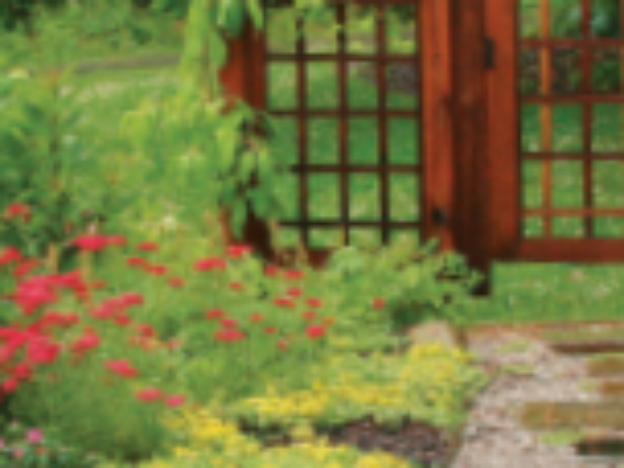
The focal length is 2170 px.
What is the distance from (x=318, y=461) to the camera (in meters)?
4.85

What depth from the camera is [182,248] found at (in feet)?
20.7

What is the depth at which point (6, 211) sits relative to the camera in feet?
18.1

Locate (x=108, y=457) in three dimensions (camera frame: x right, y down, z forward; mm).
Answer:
(-449, 494, 4821)

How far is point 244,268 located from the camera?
6206 mm

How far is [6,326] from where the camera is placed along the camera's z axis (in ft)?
15.7

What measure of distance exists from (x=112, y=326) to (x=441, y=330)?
70.6 inches

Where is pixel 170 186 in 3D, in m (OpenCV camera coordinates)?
(-0.44, -0.15, 6.76)

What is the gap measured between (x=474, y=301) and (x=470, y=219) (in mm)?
312

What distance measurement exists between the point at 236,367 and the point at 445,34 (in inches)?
76.2

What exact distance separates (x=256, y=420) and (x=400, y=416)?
382 mm

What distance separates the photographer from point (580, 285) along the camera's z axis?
8.73 m

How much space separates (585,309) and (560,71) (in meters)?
5.70

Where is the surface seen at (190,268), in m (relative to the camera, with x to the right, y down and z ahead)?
(-0.34, 0.10, 6.10)

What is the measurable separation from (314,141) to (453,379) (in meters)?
7.25

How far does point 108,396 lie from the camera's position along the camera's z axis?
4776 mm

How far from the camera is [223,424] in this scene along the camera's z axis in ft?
16.7

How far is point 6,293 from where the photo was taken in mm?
4827
